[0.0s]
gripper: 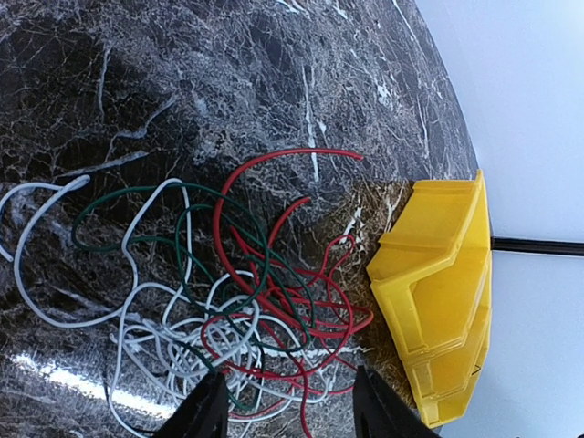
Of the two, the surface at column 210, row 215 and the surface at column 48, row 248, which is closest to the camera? Should be the surface at column 48, row 248.
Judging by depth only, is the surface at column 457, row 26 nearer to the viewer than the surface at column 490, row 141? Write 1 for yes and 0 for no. 1
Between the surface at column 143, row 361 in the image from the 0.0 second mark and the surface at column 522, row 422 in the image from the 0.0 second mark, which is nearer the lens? The closer one is the surface at column 143, row 361 in the image from the 0.0 second mark.
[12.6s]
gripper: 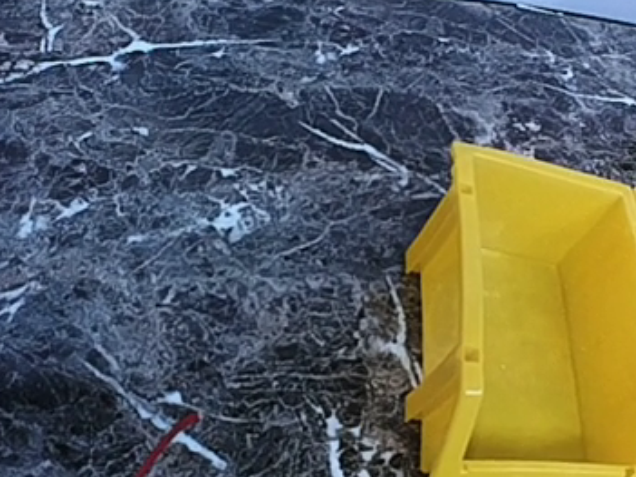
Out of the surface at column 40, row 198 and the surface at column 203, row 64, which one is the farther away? The surface at column 203, row 64, by depth.
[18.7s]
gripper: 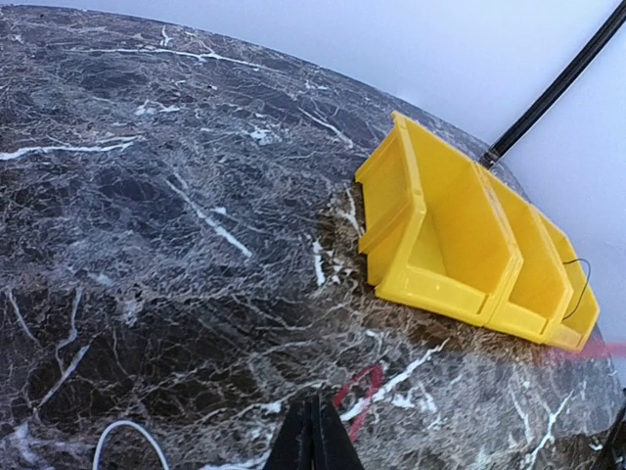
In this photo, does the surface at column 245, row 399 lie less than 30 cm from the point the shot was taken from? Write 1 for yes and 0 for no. 1
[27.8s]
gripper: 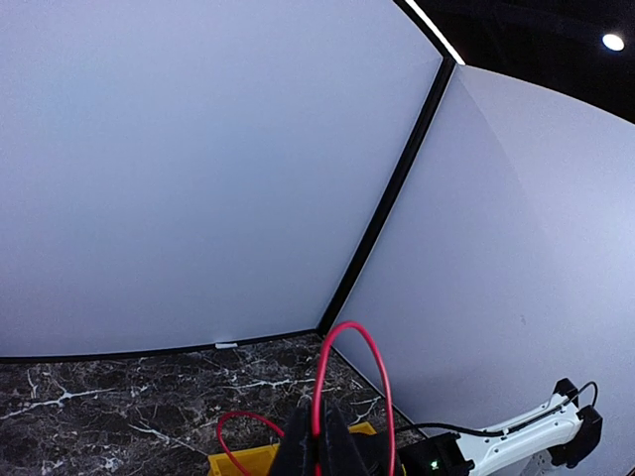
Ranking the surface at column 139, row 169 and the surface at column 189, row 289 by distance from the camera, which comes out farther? The surface at column 189, row 289 is farther.
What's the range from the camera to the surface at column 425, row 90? 88.6 cm from the camera.
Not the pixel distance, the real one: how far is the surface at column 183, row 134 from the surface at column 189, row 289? Looks like 34.0 cm.
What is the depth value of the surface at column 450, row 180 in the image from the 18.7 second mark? 34.8 cm, roughly.
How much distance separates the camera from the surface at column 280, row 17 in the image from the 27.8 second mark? The surface at column 280, row 17 in the image from the 27.8 second mark sits about 53.0 cm away.
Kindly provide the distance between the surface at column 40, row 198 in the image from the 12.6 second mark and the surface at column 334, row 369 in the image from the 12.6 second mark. About 18.9 cm.
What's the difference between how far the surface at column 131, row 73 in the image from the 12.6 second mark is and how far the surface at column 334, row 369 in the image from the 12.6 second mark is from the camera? My estimate is 8.6 cm.
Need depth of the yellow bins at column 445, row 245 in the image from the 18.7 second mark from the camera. Roughly 33.4 cm.
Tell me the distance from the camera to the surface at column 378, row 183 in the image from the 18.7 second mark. Maybe 30.1 cm.
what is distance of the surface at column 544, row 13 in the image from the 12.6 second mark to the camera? That's 59.4 cm.
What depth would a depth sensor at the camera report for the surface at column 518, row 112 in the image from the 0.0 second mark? Looks like 46.2 cm.
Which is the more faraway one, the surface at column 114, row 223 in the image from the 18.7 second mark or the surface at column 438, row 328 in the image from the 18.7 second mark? Probably the surface at column 438, row 328 in the image from the 18.7 second mark.
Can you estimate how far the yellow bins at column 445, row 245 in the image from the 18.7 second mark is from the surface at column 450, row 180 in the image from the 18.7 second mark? Close to 7.4 cm.
